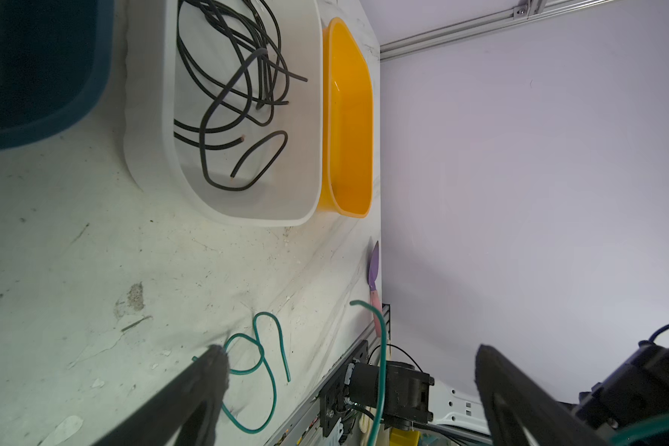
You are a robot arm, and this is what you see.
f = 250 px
[request] Could you tell me how far to the left or right the yellow bin near (348, 141) is from the fingers?
[reply] 0.008 metres left, approximately.
[request] Please estimate how far the yellow bin near (348, 141) lies ahead of the gripper tips along its pointing axis.
[reply] I'd say 0.405 metres.
